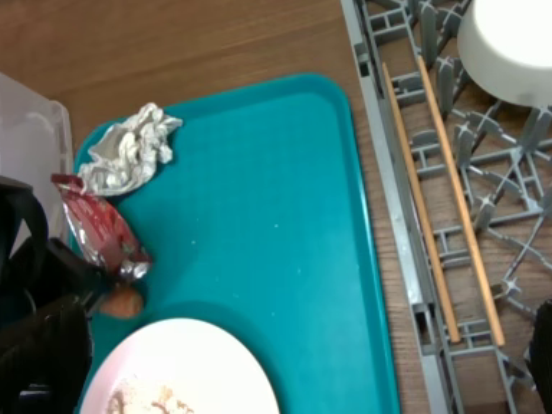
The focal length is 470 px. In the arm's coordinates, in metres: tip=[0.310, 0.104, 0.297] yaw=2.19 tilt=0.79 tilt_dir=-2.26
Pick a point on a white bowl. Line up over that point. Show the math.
White bowl: at (538, 35)
Going straight down, the gripper lands at: (406, 314)
Gap right in the picture ≈ 0.108 m
Gap up in the picture ≈ 0.186 m
Picture right, in the arm's axes = (cos(yaw), sin(yaw)) = (cos(2.19), sin(2.19)) = (-0.580, 0.814)
Picture up, in the arm's axes = (-sin(yaw), cos(yaw)) = (-0.814, -0.580)
Move = gap right · picture right + gap up · picture up = 0.108 · (-0.580, 0.814) + 0.186 · (-0.814, -0.580) = (-0.214, -0.020) m
New position = tip + move = (0.310, 0.104) + (-0.214, -0.020) = (0.096, 0.084) m
Distance to move = √((-0.214)² + (-0.020)²) = 0.215 m
Lined up already (within 0.02 m)? 0.215 ≥ 0.02, so no
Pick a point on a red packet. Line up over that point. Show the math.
Red packet: at (114, 250)
Going straight down, the gripper lands at: (406, 314)
Gap right in the picture ≈ -0.260 m
Gap up in the picture ≈ 0.054 m
Picture right, in the arm's axes = (cos(yaw), sin(yaw)) = (cos(2.19), sin(2.19)) = (-0.580, 0.814)
Picture up, in the arm's axes = (-sin(yaw), cos(yaw)) = (-0.814, -0.580)
Move = gap right · picture right + gap up · picture up = -0.260 · (-0.580, 0.814) + 0.054 · (-0.814, -0.580) = (0.107, -0.243) m
New position = tip + move = (0.310, 0.104) + (0.107, -0.243) = (0.417, -0.139) m
Distance to move = √(0.107² + (-0.243)²) = 0.266 m
Lined up already (within 0.02 m)? 0.266 ≥ 0.02, so no
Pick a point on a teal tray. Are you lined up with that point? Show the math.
Teal tray: at (247, 214)
Going straight down, the gripper lands at: (406, 314)
Gap right in the picture ≈ -0.142 m
Gap up in the picture ≈ 0.088 m
Picture right, in the arm's axes = (cos(yaw), sin(yaw)) = (cos(2.19), sin(2.19)) = (-0.580, 0.814)
Picture up, in the arm's axes = (-sin(yaw), cos(yaw)) = (-0.814, -0.580)
Move = gap right · picture right + gap up · picture up = -0.142 · (-0.580, 0.814) + 0.088 · (-0.814, -0.580) = (0.011, -0.167) m
New position = tip + move = (0.310, 0.104) + (0.011, -0.167) = (0.321, -0.063) m
Distance to move = √(0.011² + (-0.167)²) = 0.167 m
Lined up (within 0.02 m)? 0.167 ≥ 0.02, so no
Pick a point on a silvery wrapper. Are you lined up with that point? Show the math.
Silvery wrapper: at (130, 150)
Going straight down, the gripper lands at: (406, 314)
Gap right in the picture ≈ -0.259 m
Gap up in the picture ≈ 0.153 m
Picture right, in the arm's axes = (cos(yaw), sin(yaw)) = (cos(2.19), sin(2.19)) = (-0.580, 0.814)
Picture up, in the arm's axes = (-sin(yaw), cos(yaw)) = (-0.814, -0.580)
Move = gap right · picture right + gap up · picture up = -0.259 · (-0.580, 0.814) + 0.153 · (-0.814, -0.580) = (0.026, -0.300) m
New position = tip + move = (0.310, 0.104) + (0.026, -0.300) = (0.336, -0.196) m
Distance to move = √(0.026² + (-0.300)²) = 0.301 m
Lined up (within 0.02 m)? 0.301 ≥ 0.02, so no
